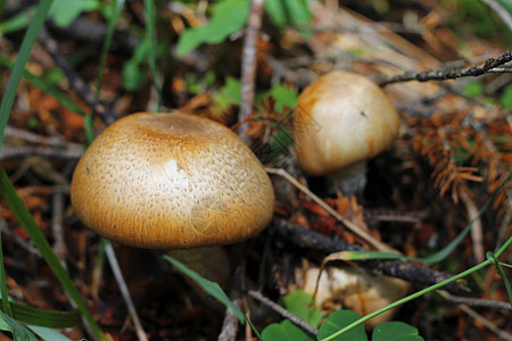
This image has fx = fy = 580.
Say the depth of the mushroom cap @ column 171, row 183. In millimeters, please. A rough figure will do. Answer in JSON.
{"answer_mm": 209}

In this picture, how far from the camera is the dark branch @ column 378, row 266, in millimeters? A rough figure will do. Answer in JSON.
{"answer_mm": 242}

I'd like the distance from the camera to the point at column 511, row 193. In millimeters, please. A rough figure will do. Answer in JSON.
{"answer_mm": 252}

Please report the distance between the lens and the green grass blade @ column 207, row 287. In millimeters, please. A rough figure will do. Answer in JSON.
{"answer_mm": 200}

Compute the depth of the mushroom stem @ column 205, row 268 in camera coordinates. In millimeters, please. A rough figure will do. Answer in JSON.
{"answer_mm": 252}

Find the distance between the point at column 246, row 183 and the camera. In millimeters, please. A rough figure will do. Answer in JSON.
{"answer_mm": 220}

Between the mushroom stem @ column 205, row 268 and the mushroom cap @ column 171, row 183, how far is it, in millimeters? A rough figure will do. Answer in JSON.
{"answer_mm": 58}

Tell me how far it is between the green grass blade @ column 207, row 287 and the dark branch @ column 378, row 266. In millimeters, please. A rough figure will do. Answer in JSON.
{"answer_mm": 79}

